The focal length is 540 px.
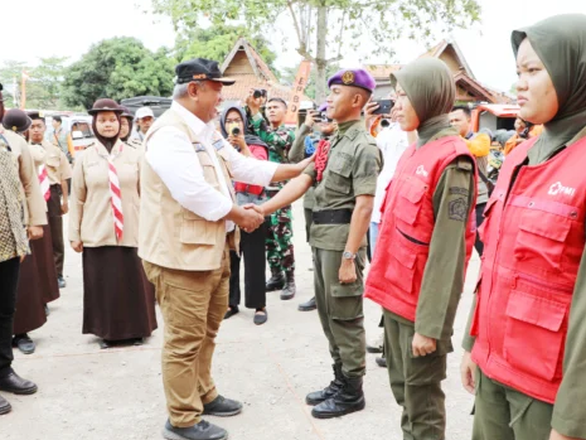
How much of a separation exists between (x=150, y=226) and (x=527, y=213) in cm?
210

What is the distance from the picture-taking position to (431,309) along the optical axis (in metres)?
2.16

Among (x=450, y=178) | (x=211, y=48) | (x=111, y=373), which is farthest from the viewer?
(x=211, y=48)

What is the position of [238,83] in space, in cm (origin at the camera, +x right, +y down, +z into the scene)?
(-275, -691, 2790)

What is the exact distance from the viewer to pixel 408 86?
2.43m

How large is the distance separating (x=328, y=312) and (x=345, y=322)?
0.13m

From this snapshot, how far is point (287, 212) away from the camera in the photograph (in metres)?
5.88

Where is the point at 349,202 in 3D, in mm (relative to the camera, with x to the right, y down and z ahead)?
(352, -108, 3340)

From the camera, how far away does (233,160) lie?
3.63m

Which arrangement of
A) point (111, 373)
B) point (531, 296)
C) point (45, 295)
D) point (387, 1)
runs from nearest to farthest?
point (531, 296)
point (111, 373)
point (45, 295)
point (387, 1)

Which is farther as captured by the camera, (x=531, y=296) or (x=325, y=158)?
(x=325, y=158)

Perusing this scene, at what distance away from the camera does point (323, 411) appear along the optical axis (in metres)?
3.30

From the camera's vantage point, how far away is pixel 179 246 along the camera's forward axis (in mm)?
2918

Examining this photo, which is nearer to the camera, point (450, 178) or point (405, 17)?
point (450, 178)

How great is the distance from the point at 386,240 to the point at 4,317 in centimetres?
279

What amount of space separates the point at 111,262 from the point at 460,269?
3.24 meters

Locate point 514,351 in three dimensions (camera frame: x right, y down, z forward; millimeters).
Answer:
(623, 368, 1483)

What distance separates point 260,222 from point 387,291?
965 mm

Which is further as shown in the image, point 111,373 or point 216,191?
point 111,373

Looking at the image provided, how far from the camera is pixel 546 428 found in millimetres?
1417

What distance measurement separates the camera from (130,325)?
15.0 feet

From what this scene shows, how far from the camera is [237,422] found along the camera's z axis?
330 centimetres

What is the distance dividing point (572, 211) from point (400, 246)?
113 centimetres
